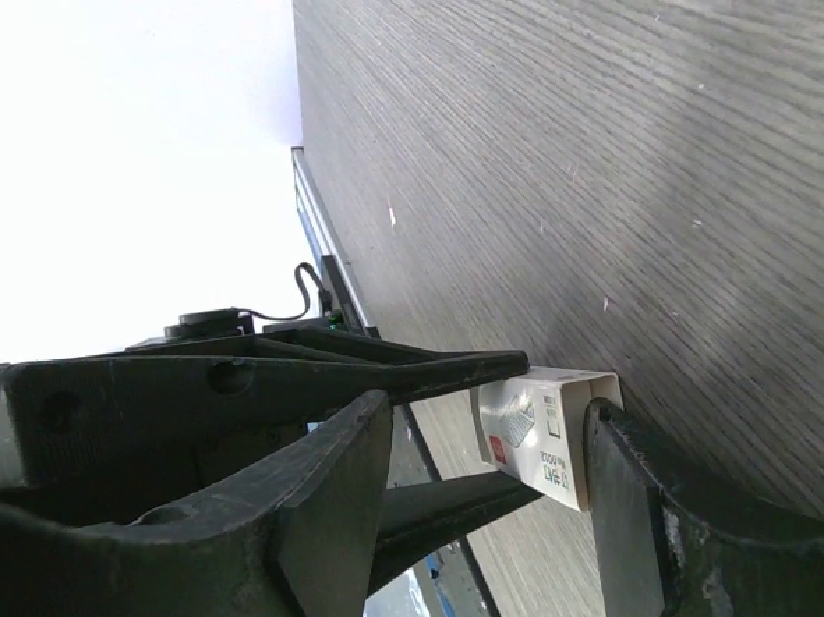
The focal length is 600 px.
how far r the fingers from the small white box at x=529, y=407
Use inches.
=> 0.5
